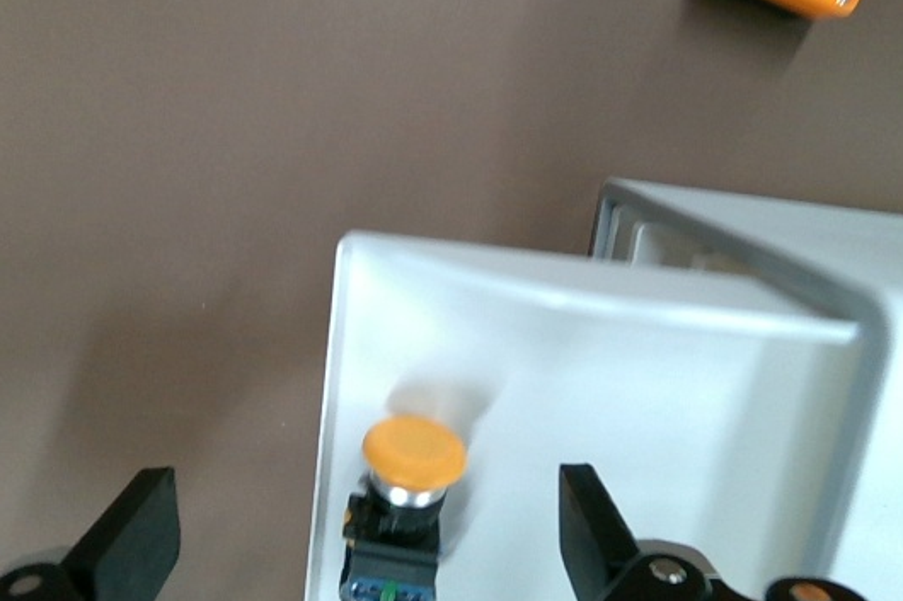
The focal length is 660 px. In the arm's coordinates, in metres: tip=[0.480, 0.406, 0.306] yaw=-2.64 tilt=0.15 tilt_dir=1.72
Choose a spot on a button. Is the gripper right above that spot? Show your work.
Button: at (408, 509)
Going straight down, the gripper lands at: (390, 347)
Gap right in the picture ≈ 0.007 m
Gap up in the picture ≈ -0.056 m
Picture right, in the arm's axes = (cos(yaw), sin(yaw)) = (cos(-2.64), sin(-2.64)) = (-0.877, -0.481)
Picture up, in the arm's axes = (-sin(yaw), cos(yaw)) = (0.481, -0.877)
Move = gap right × picture right + gap up × picture up = 0.007 × (-0.877, -0.481) + (-0.056) × (0.481, -0.877) = (-0.033, 0.046) m
New position = tip + move = (0.480, 0.406) + (-0.033, 0.046) = (0.447, 0.452) m
Length of the move = √((-0.033)² + 0.046²) = 0.057 m
Lined up (within 0.02 m)? 0.057 ≥ 0.02, so no
